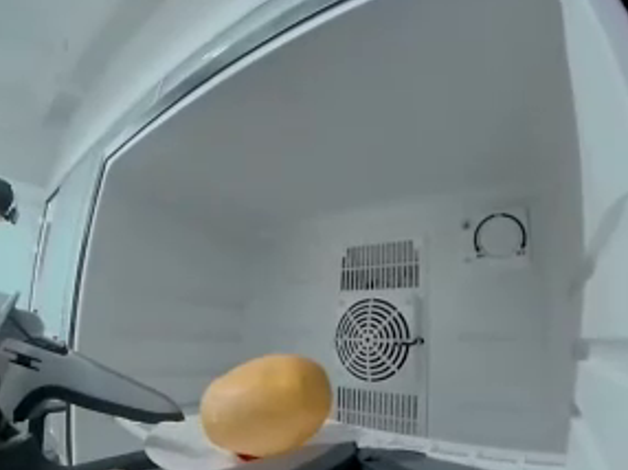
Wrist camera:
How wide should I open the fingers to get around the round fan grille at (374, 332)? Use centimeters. I'd put it at 7.8 cm.
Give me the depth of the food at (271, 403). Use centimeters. Maybe 17.7 cm.
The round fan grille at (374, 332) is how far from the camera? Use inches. Close to 12.5 in.
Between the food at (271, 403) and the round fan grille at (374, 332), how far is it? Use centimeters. They're about 15.6 cm apart.
